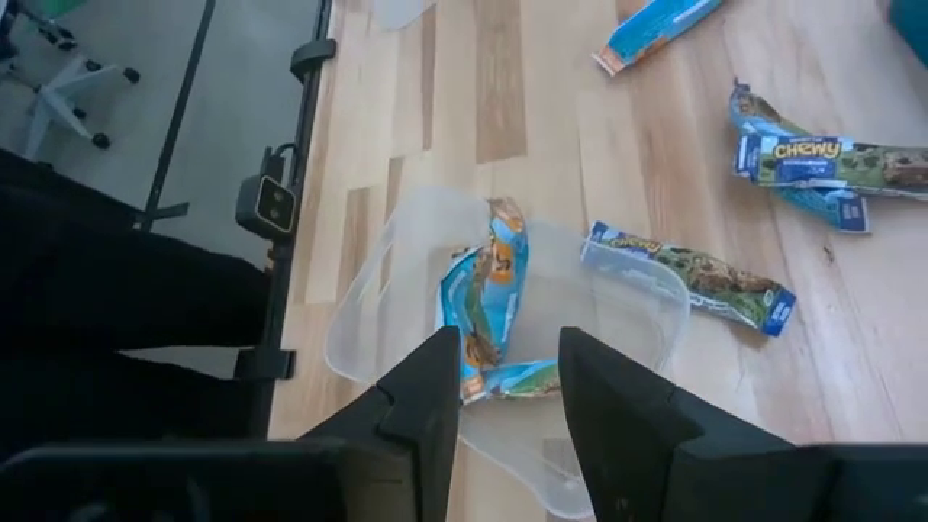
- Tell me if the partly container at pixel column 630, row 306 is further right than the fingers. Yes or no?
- Yes.
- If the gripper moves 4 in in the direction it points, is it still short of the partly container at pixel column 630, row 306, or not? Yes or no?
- Yes.
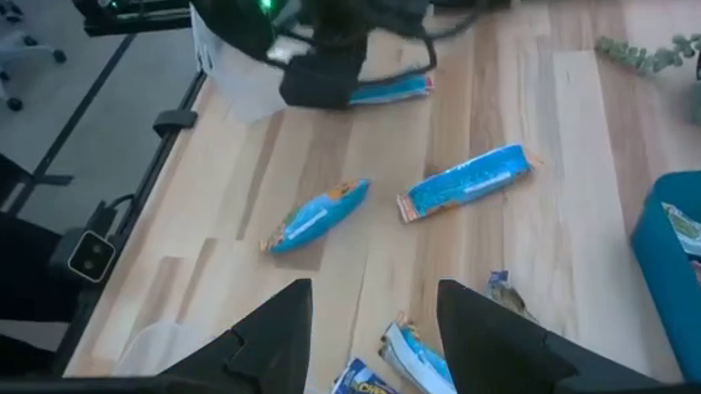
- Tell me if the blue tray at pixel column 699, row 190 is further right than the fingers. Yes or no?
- Yes.
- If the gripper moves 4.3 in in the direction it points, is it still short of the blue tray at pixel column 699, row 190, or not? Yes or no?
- Yes.
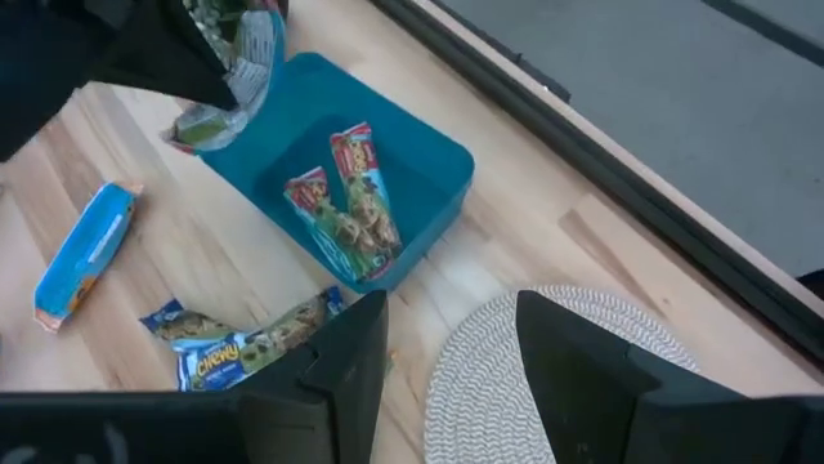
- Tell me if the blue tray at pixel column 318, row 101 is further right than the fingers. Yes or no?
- No.
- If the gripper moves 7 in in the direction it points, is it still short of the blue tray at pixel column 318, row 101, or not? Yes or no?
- Yes.
